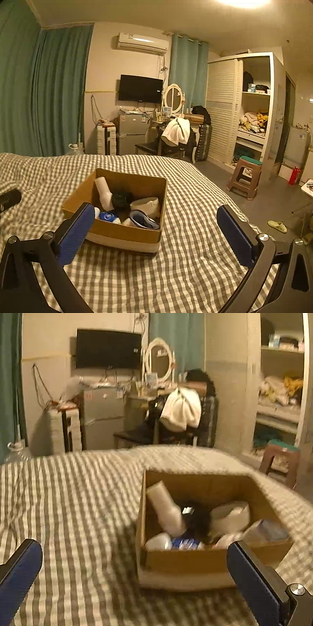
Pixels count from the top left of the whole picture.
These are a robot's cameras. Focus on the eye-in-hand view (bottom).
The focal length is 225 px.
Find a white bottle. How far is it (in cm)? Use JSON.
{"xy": [166, 511], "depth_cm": 38.4}
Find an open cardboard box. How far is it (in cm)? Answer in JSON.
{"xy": [193, 562], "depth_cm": 25.0}
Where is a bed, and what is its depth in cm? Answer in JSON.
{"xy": [70, 593], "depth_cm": 27.6}
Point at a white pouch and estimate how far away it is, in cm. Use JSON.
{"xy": [230, 516], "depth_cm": 37.5}
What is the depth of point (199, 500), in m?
0.43
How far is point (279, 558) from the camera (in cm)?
25.9
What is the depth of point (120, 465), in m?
0.60
